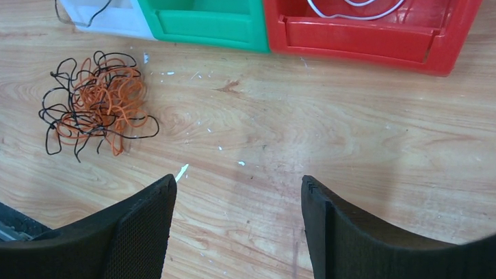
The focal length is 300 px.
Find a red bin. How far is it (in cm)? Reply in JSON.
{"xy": [414, 39], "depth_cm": 17.0}
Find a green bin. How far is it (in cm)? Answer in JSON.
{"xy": [198, 13], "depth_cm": 23.9}
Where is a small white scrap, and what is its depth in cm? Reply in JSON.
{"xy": [184, 169], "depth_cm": 28.8}
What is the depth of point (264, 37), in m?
0.22
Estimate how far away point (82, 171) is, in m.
0.35
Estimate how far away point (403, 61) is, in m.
0.18
